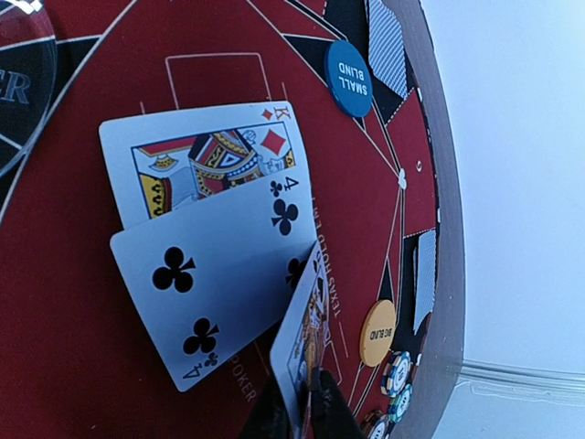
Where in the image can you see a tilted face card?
(307,339)

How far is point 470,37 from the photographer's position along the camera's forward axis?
32.0 centimetres

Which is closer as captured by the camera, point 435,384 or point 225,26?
point 225,26

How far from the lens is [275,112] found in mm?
127

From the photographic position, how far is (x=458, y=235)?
399 millimetres

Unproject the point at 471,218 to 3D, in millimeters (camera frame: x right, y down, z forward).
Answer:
(272, 2, 433)

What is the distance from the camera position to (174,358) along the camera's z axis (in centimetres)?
9.1

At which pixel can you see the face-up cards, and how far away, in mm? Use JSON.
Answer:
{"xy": [210, 274], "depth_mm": 102}

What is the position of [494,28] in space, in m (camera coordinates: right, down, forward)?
(0.255, -0.243, 0.294)

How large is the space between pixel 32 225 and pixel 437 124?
36.5cm

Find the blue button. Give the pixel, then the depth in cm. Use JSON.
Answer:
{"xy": [349, 77], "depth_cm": 16.7}

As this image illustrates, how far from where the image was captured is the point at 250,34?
0.117 meters

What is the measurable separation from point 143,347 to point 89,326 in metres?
0.020

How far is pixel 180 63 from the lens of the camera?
0.094 m

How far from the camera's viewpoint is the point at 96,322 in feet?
0.244

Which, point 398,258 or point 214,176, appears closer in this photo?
point 214,176

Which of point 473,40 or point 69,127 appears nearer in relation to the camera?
point 69,127

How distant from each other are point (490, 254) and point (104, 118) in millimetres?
525

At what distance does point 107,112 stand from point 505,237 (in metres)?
0.508

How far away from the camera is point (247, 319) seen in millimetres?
115
